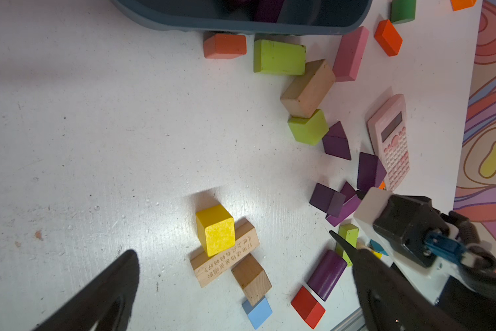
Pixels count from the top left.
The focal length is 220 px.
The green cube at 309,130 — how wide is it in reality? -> Approximately 3.9 cm.
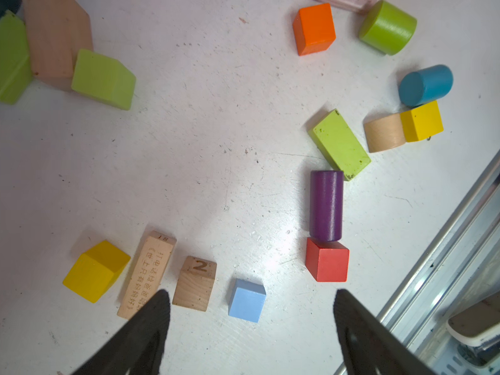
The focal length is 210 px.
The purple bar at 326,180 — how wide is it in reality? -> Approximately 2.7 cm.
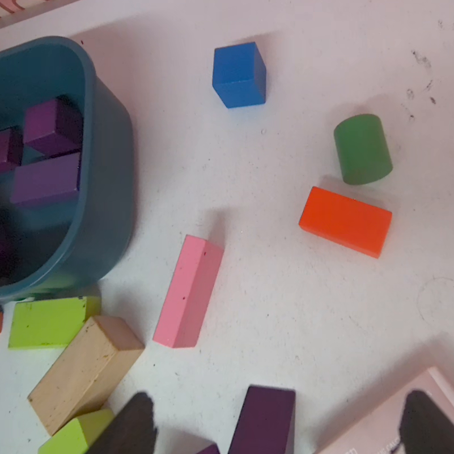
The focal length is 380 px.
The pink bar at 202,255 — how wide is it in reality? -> Approximately 2.7 cm.
